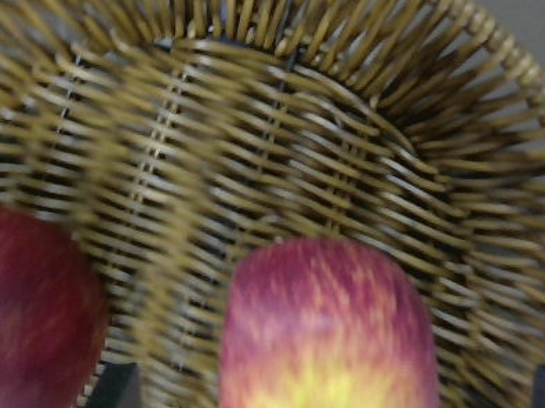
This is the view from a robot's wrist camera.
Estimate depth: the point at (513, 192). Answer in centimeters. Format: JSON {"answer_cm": 20.6}
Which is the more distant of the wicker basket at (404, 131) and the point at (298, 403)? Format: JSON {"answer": "wicker basket at (404, 131)"}
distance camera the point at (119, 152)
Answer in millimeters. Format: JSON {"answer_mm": 233}
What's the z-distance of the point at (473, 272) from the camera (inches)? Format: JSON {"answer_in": 8.9}
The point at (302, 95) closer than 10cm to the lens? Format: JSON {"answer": false}
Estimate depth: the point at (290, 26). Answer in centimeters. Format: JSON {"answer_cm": 20.9}
